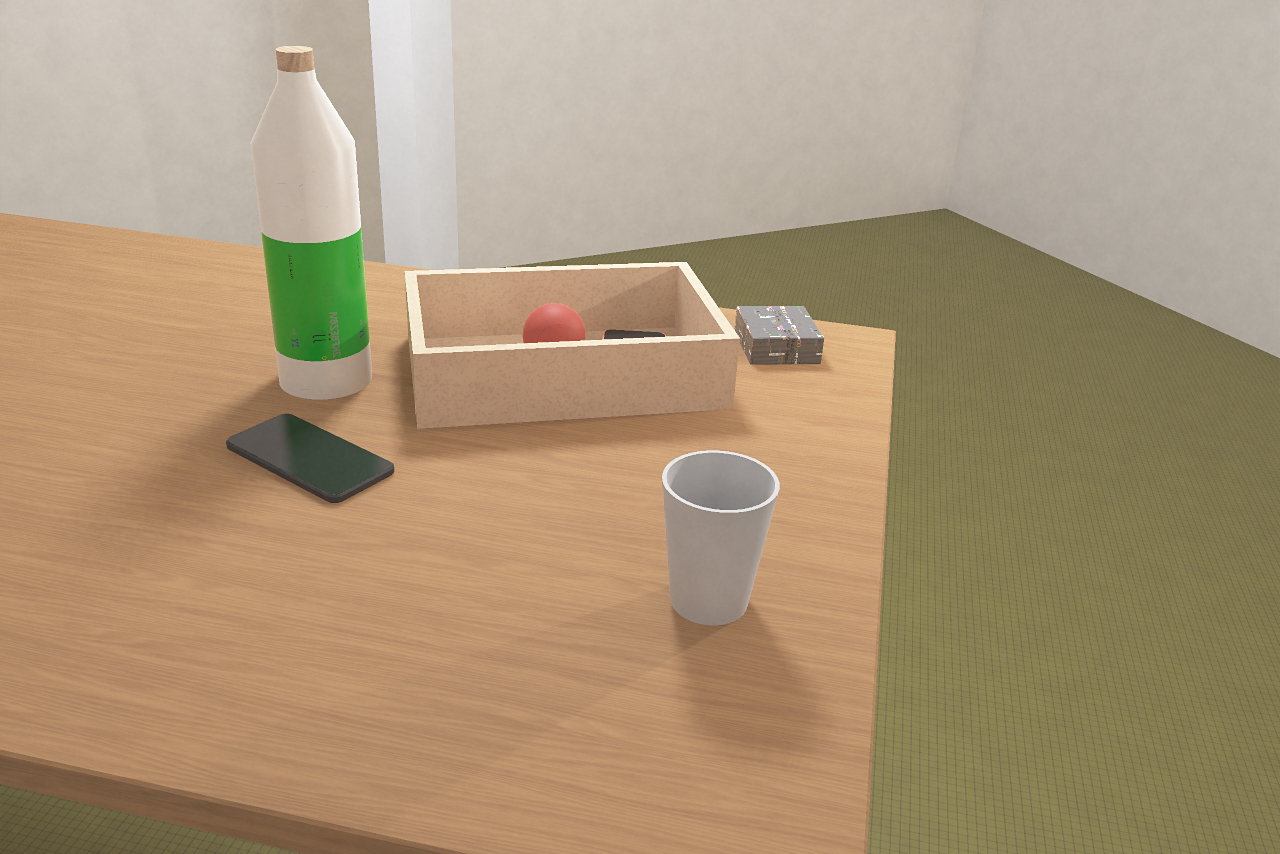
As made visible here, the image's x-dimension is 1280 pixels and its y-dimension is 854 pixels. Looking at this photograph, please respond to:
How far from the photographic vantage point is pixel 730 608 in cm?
78.6

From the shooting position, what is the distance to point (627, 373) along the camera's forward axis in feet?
3.40

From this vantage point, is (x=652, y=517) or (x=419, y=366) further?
(x=419, y=366)

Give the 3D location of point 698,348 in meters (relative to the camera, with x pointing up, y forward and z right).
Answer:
(0.073, 1.040, 0.054)

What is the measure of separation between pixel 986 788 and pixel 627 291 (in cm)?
110.5

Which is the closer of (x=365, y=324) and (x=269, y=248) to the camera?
(x=269, y=248)

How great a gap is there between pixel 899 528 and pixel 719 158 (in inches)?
74.16

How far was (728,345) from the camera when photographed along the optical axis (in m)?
1.05

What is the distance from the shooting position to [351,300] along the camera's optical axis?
1029 mm

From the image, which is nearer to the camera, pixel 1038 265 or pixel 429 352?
pixel 429 352

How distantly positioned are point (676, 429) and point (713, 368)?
0.226 feet

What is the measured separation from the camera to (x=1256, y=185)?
10.940 ft

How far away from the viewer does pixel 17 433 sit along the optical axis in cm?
97.5

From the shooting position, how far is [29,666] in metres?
0.72

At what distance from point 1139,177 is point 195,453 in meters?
3.50

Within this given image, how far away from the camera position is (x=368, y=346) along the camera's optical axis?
1.08 m

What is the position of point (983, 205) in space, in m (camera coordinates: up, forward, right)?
(0.858, 4.333, 1.331)
